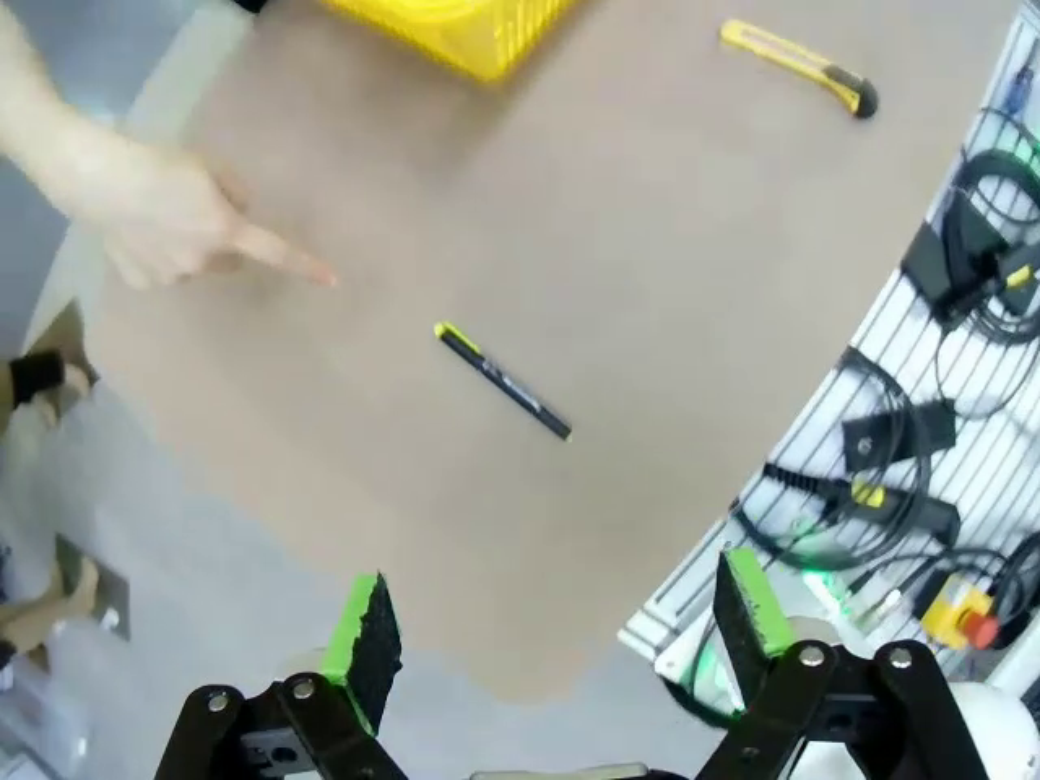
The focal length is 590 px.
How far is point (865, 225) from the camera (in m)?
0.402
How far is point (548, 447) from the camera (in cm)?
45.0
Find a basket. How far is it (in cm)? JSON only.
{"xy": [481, 36], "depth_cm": 31.9}
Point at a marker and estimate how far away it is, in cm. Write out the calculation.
Pixel: (446, 332)
Endpoints: (437, 324), (569, 436)
Apparent span = sqrt((569 - 437)^2 + (436 - 324)^2) = 173 px
True span ≈ 13.2 cm
Distance from the camera = focal length * true span / apparent span = 590 * 13.2 / 173 = 45.0 cm
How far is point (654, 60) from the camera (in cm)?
40.7
